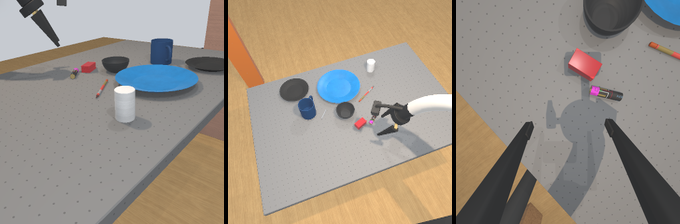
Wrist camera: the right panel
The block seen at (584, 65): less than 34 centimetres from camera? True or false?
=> True.
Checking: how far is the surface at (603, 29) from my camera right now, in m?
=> 0.159 metres.
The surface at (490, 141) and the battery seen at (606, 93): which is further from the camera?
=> The surface at (490, 141).
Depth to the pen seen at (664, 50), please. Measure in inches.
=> 7.7 inches.
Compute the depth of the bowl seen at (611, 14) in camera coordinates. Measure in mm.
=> 191 millimetres.
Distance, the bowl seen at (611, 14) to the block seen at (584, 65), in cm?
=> 11.6 centimetres.
